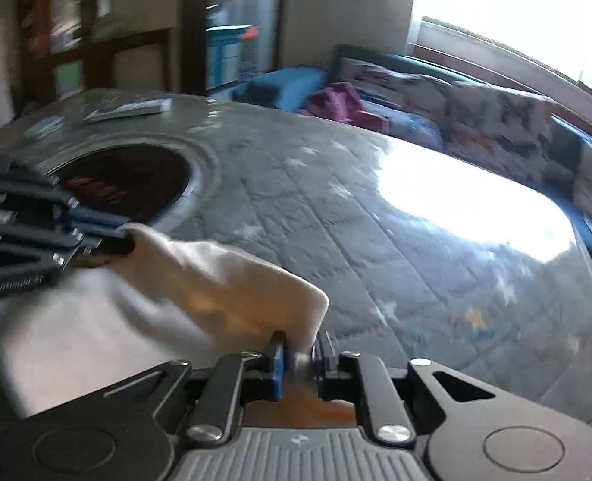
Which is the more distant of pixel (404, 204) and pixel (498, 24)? I think pixel (498, 24).
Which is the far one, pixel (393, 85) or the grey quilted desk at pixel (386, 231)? That would be pixel (393, 85).
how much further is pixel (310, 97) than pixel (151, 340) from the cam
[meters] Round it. Pixel (310, 97) is farther by 1.3 m.
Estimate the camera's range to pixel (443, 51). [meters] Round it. 1.9 m or so.
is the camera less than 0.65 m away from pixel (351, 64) No.
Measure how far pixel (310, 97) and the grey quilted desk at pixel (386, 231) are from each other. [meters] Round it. Best guess: 1.3 m.
